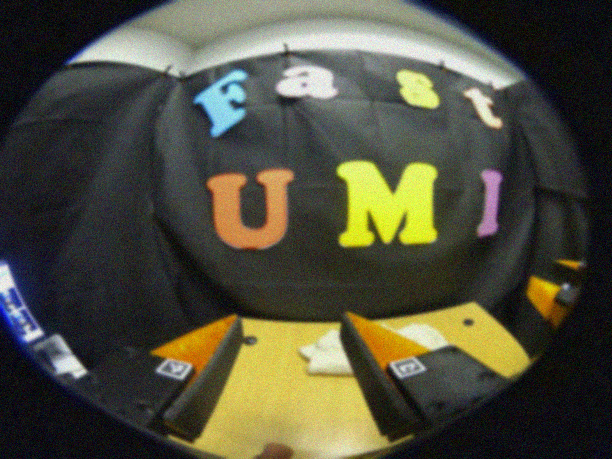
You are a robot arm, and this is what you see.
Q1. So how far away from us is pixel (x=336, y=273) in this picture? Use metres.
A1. around 0.736m

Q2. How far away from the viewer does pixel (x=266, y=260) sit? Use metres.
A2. around 0.743m

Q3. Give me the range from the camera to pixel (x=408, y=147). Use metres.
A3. around 0.671m

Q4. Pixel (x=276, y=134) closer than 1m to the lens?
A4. yes

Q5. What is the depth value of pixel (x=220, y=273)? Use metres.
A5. around 0.742m

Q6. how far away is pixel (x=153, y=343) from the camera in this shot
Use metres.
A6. around 0.483m

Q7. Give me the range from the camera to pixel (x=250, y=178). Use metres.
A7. around 0.719m

